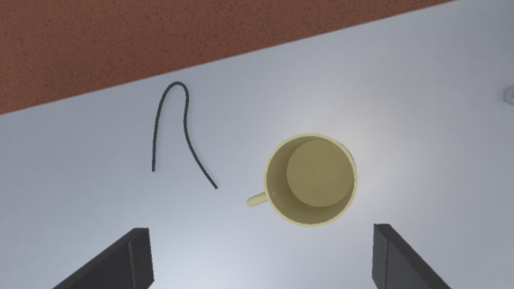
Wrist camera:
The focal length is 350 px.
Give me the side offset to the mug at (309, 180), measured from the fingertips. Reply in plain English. It comes to 4.0 cm right.
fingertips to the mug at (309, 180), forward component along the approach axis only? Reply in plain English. I'd say 30.8 cm.
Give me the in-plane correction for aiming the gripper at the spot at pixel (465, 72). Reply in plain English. 21.4 cm right and 10.0 cm up should do it.
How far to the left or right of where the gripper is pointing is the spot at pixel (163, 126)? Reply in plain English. About 15.8 cm left, I think.
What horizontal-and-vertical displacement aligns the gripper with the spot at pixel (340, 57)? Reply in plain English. 7.6 cm right and 12.1 cm up, then it's aligned.
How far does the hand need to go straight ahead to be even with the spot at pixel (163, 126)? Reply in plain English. About 35.8 cm, forward only.
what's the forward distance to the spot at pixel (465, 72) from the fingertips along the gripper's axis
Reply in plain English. Looks like 29.1 cm.
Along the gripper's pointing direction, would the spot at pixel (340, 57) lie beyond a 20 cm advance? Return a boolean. True
